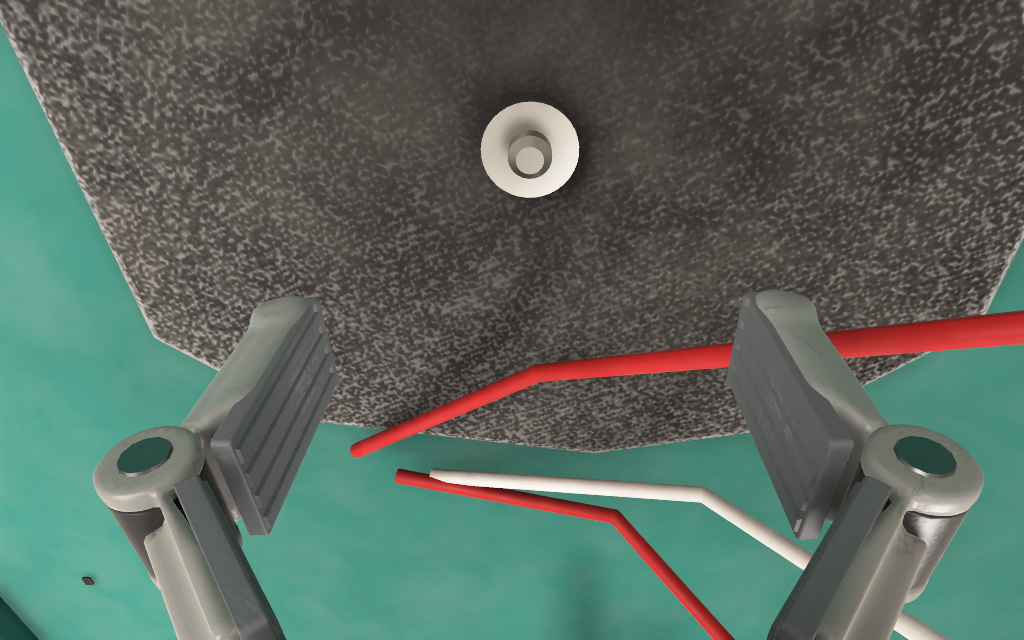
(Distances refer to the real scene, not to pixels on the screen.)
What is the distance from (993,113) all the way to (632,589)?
0.343 m

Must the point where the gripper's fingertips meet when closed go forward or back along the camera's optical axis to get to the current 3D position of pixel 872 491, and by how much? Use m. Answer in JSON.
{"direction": "back", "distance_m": 0.051}

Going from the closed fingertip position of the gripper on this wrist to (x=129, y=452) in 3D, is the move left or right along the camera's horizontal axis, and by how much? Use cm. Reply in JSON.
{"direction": "left", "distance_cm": 6.3}

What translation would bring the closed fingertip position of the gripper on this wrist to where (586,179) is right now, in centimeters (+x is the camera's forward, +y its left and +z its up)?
(10.8, -2.6, 6.1)

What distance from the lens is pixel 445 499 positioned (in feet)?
1.240

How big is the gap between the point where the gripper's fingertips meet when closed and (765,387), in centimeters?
4.9

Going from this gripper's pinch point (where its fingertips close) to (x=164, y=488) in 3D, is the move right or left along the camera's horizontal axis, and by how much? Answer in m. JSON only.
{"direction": "left", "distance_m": 0.055}

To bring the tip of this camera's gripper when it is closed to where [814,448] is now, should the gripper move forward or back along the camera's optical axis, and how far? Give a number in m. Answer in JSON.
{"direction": "back", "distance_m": 0.039}

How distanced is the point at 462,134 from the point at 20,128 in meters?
0.184

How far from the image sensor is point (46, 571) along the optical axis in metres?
0.435

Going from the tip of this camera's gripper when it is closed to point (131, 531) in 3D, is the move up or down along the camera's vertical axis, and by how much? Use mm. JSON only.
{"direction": "down", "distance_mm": 27}

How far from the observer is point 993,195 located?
243 mm

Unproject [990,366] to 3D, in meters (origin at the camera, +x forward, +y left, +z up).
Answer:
(0.308, -0.239, -0.023)

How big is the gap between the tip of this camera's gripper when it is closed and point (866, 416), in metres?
0.066

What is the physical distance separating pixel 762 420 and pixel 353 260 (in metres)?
0.195

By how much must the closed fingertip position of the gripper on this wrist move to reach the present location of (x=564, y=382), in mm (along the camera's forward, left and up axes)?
(167, -22, -25)

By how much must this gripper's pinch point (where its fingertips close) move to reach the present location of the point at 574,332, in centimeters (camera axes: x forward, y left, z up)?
(15.0, -2.5, 0.0)

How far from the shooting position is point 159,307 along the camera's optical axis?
28.5cm

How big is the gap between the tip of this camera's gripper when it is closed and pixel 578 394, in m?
0.177

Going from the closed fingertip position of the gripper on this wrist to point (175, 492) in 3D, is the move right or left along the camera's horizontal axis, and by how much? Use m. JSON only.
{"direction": "left", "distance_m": 0.054}
